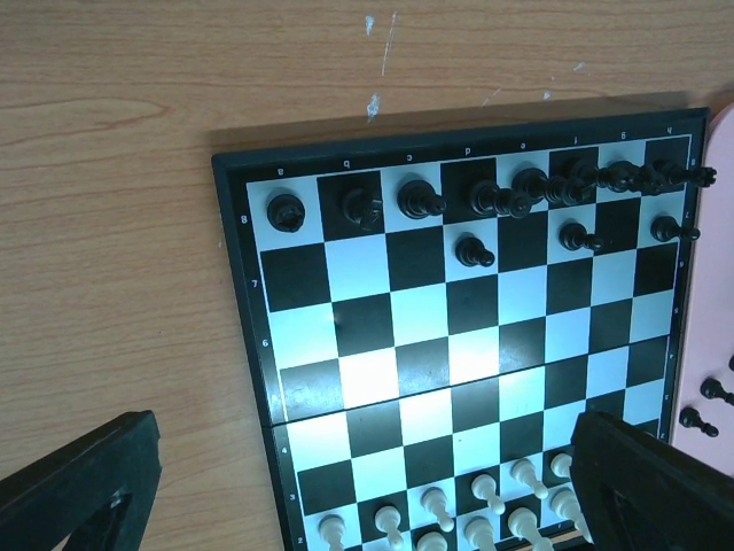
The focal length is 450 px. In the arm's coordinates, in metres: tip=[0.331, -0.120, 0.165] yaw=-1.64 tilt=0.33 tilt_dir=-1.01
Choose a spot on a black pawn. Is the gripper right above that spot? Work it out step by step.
Black pawn: at (666, 229)
Spot straight below the gripper: (293, 282)
Gap right in the image ≈ 0.221 m
Gap up in the image ≈ 0.020 m
Image right, in the arm's axes = (cos(yaw), sin(yaw)) = (cos(-1.64), sin(-1.64)) = (-0.069, -0.998)
Image up, in the arm's axes = (-sin(yaw), cos(yaw)) = (0.998, -0.069)
Move = gap right · image right + gap up · image up = 0.221 · (-0.069, -0.998) + 0.020 · (0.998, -0.069) = (0.005, -0.222) m
Target = tip + move = (0.331, -0.120) + (0.005, -0.222) = (0.336, -0.342) m
Length of the move = √(0.005² + (-0.222)²) = 0.222 m
Lined up (within 0.02 m)? 0.222 ≥ 0.02, so no
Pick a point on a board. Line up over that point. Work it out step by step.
Board: at (411, 370)
Spot straight below the gripper: (293, 282)
Gap right in the image ≈ 0.064 m
Gap up in the image ≈ -0.056 m
Image right, in the arm's axes = (cos(yaw), sin(yaw)) = (cos(-1.64), sin(-1.64)) = (-0.069, -0.998)
Image up, in the arm's axes = (-sin(yaw), cos(yaw)) = (0.998, -0.069)
Move = gap right · image right + gap up · image up = 0.064 · (-0.069, -0.998) + (-0.056) · (0.998, -0.069) = (-0.060, -0.060) m
Target = tip + move = (0.331, -0.120) + (-0.060, -0.060) = (0.271, -0.180) m
Length of the move = √((-0.060)² + (-0.060)²) = 0.085 m
Lined up to begin with (within 0.02 m)? 0.085 ≥ 0.02, so no
